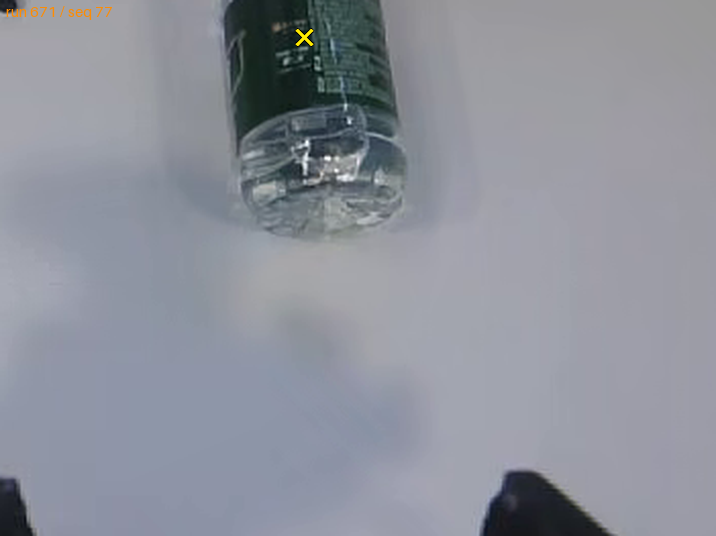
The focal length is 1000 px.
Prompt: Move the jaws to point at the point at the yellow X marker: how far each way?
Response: 2 centimeters to the right and 1 centimeter up, then it's aligned.

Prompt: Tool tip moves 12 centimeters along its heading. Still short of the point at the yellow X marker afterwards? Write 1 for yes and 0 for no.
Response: 1

